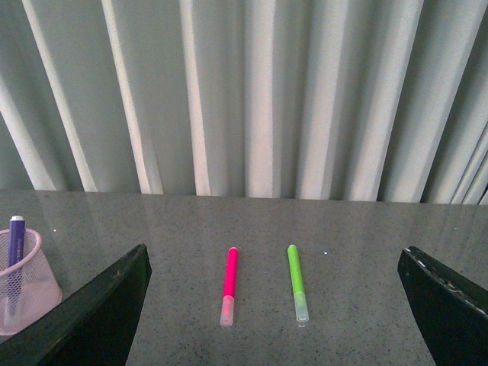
Operator: How far away from the viewer does the pink pen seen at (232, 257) sit? Measure in metres.
Robot: 0.475
Operator: pointing at the pink pen: required horizontal and vertical move
Measure in metres. Positive means left and down.
Robot: [+0.027, +0.264]
